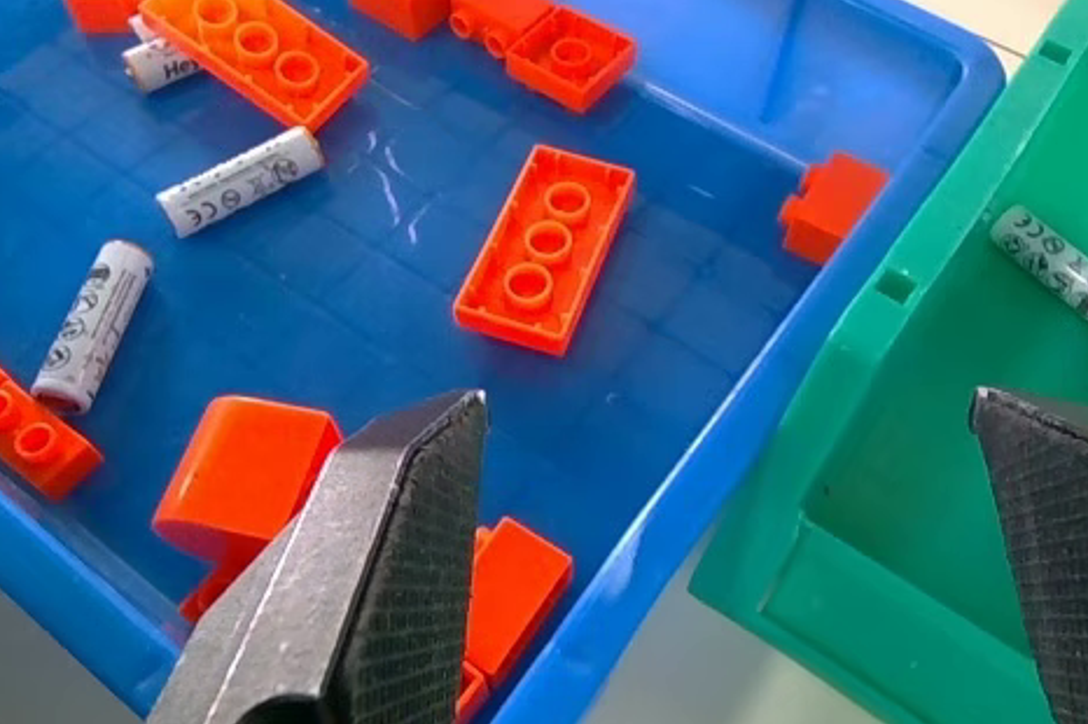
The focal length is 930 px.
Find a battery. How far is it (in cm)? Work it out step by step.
Pixel: (87, 339)
Opposite edges: (55, 407), (135, 246)
Span in the image = √((135 - 55)² + (407 - 246)²) = 180 px
True span ≈ 4.6 cm
Depth = focal length · true span / span in the image = 930 · 4.6 / 180 = 23.8 cm
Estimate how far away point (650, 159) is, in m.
0.275
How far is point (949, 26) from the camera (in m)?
0.225
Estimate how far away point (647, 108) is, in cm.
28.5
